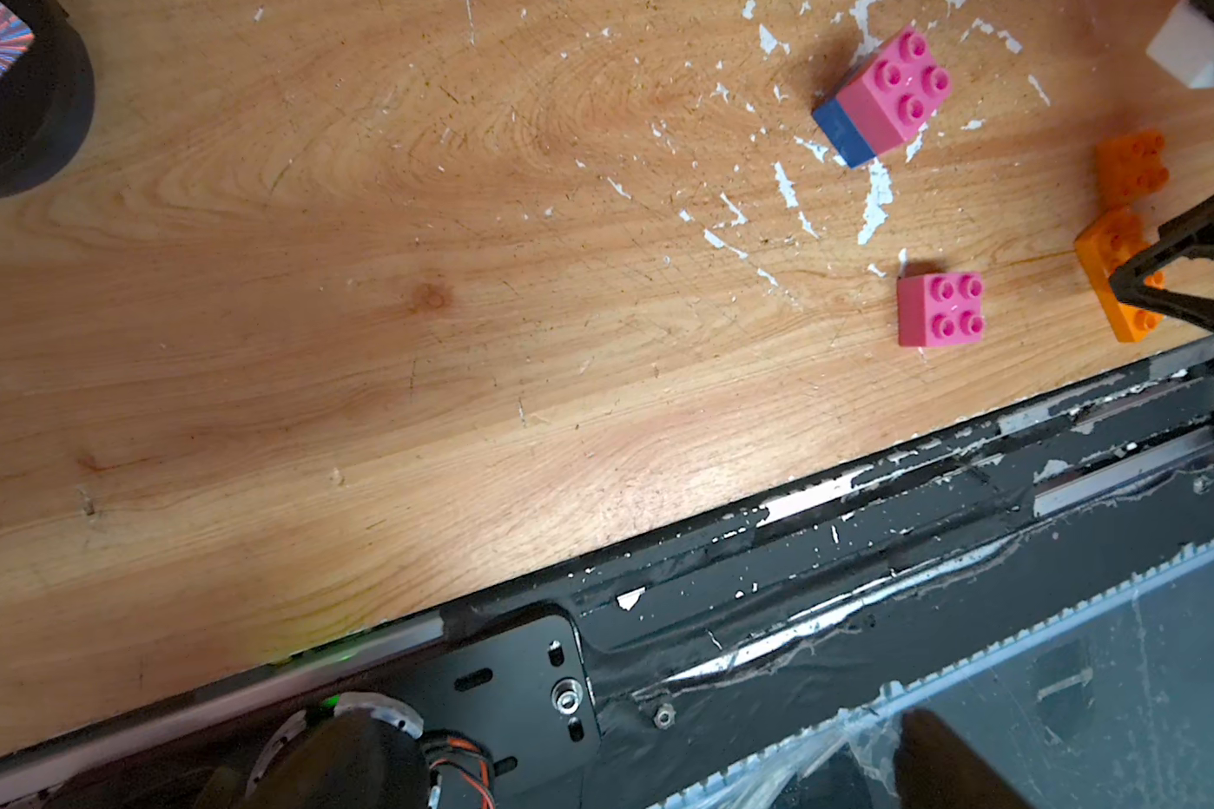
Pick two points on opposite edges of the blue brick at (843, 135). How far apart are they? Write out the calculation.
Physical size ≈ 3.1 cm
Opposite edges: (822, 105), (863, 163)
Apparent size = √((863 - 822)² + (163 - 105)²) = 71 px
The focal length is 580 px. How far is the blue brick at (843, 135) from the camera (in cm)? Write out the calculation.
Depth = focal length × physical size / apparent size = 580 × 3.1 / 71 = 25.3 cm
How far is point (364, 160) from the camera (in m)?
0.22
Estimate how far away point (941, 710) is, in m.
0.32
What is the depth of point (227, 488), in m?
0.22
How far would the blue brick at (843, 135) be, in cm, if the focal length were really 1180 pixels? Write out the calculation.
Depth = focal length × physical size / apparent size = 1180 × 3.1 / 71 = 51.5 cm
